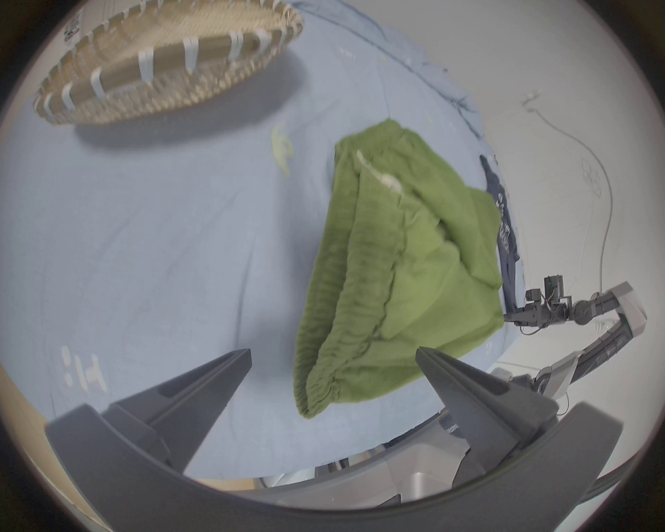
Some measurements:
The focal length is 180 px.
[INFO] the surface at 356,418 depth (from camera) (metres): 0.137
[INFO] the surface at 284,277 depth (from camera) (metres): 0.129
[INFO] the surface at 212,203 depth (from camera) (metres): 0.109
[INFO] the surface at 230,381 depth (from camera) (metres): 0.065
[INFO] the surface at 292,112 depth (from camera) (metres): 0.147
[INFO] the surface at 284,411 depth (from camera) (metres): 0.111
